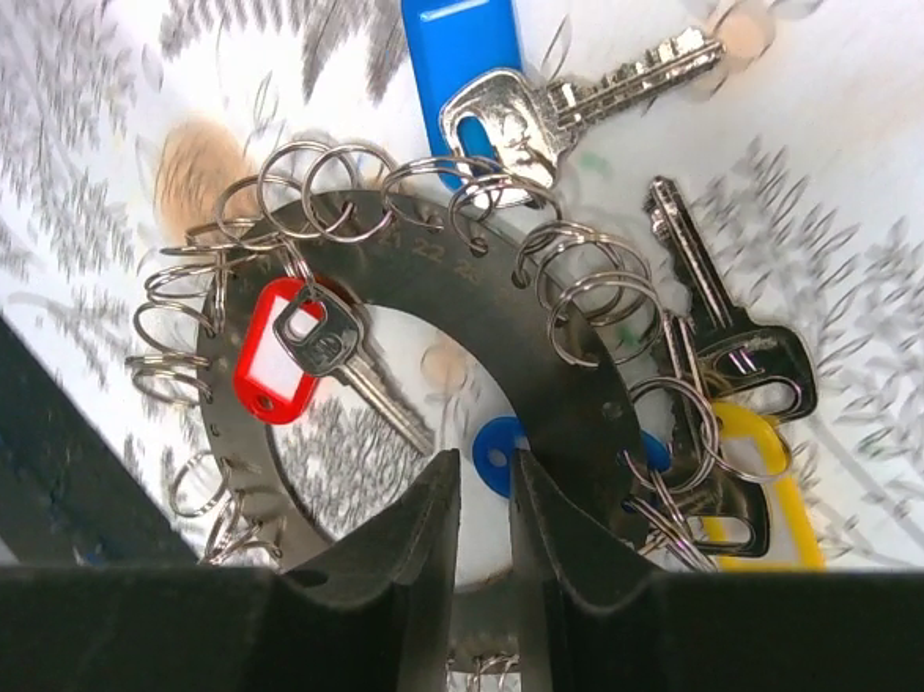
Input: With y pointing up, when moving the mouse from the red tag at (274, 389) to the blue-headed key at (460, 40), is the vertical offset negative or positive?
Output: positive
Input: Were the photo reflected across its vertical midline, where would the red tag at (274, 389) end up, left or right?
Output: right
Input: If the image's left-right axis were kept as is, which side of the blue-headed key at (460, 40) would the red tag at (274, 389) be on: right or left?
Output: left
